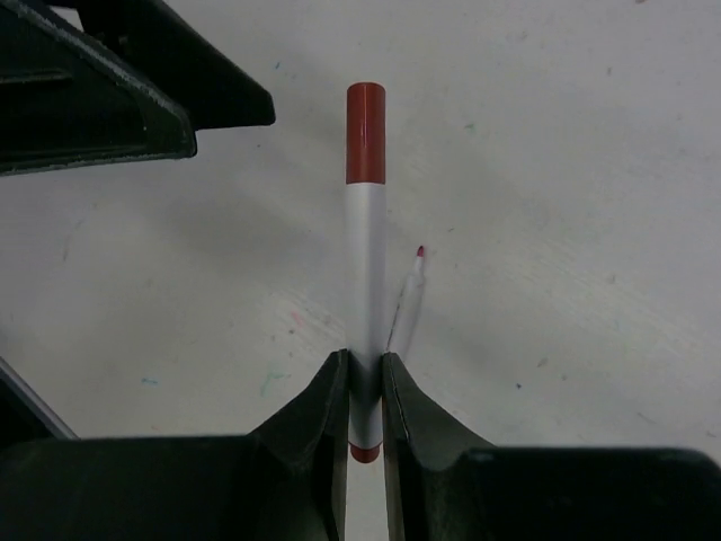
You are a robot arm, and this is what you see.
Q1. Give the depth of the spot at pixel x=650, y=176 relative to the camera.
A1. 26.1 cm

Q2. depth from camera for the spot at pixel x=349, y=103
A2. 13.7 cm

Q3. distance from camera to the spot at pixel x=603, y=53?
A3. 27.3 cm

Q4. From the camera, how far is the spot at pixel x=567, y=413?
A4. 26.5 cm

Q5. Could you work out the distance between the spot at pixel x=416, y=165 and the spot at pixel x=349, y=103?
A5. 17.2 cm

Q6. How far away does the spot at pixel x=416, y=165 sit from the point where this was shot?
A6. 30.3 cm

